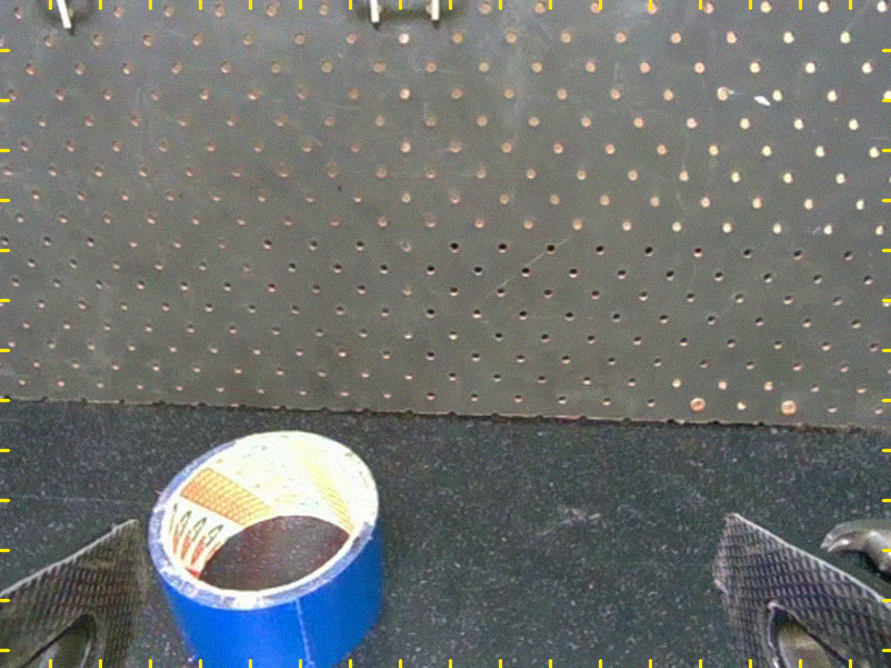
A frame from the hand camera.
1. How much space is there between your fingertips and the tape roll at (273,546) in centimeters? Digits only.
21.1
